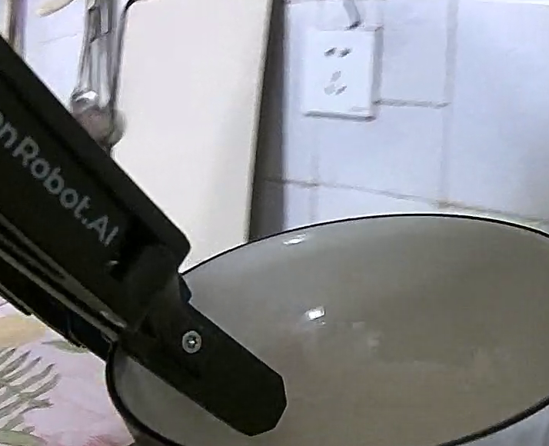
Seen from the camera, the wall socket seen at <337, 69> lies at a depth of 58.4 centimeters.
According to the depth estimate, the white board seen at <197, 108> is 68.0 centimeters from the camera.
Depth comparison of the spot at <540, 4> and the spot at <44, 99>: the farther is the spot at <540, 4>.
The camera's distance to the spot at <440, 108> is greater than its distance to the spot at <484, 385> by 39.7 centimeters.
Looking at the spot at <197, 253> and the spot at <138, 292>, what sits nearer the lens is the spot at <138, 292>.
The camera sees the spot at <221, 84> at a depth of 65.4 centimeters.
